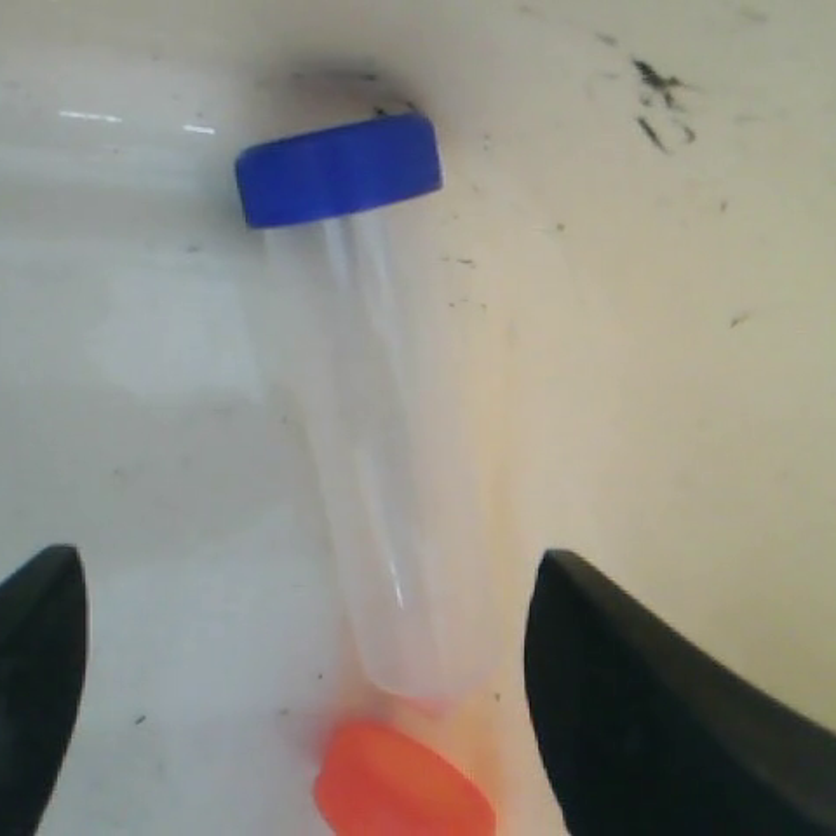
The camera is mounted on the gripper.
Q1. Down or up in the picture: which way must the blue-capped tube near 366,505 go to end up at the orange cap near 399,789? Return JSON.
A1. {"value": "down"}

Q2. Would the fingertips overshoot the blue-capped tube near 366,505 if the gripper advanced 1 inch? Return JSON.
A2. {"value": false}

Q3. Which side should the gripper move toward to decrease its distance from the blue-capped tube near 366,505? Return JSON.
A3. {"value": "right"}

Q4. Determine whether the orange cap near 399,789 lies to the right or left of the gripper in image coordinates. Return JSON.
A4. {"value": "right"}

